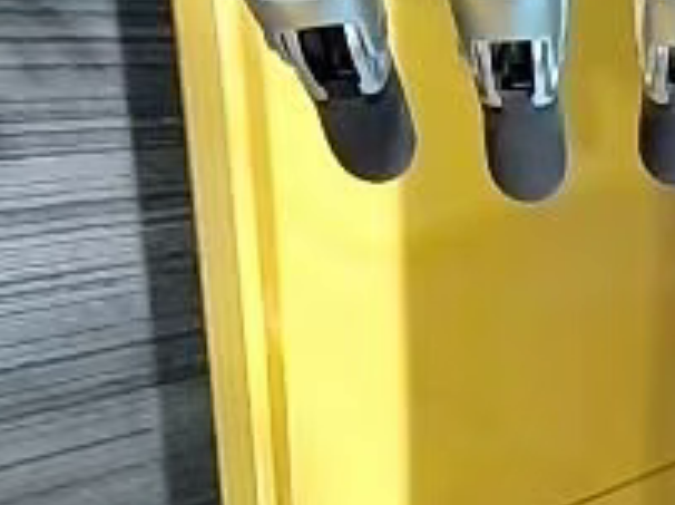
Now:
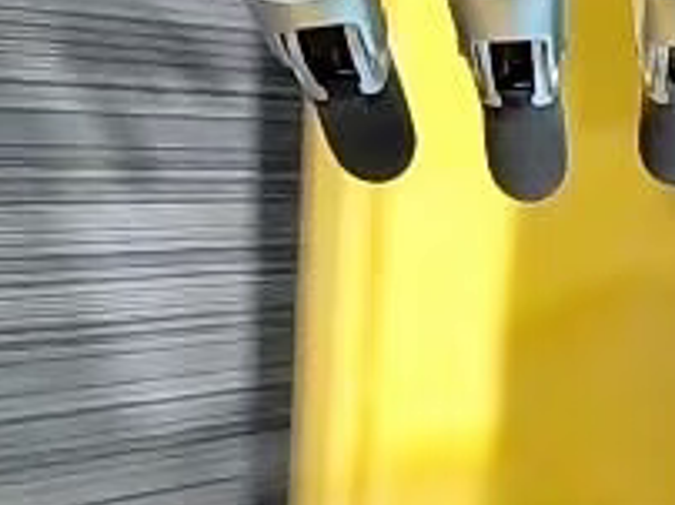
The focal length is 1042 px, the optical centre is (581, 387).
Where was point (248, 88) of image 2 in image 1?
[111, 32]
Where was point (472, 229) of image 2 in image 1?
hidden
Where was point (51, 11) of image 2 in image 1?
out of view
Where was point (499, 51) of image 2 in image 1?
on the gripper
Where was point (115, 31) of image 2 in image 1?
out of view
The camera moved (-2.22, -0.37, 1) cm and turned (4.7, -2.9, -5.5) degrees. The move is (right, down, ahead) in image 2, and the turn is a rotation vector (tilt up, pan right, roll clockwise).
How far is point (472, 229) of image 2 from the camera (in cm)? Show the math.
Same point in image 1: hidden, so can't triangulate
Estimated depth ≈ 54.9 cm
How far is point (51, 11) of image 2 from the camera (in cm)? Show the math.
Same point in image 1: out of view, so can't triangulate
Estimated depth ≈ 57.1 cm
